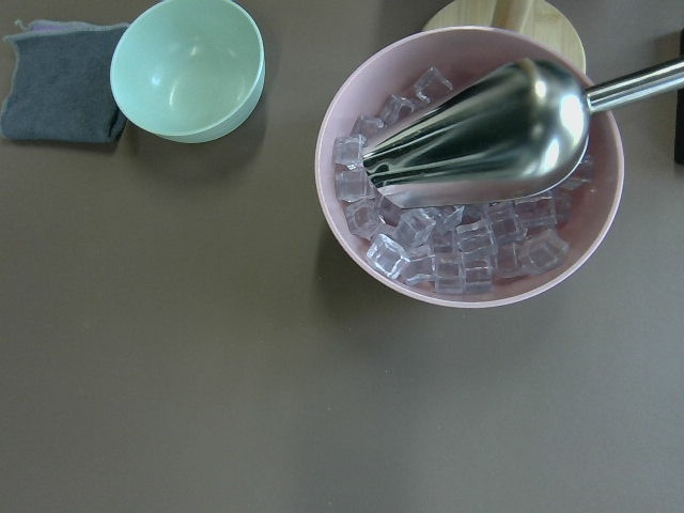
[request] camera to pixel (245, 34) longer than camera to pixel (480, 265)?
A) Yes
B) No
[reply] A
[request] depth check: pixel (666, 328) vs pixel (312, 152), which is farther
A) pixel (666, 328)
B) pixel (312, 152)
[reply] B
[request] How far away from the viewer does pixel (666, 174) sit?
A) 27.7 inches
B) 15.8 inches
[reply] B
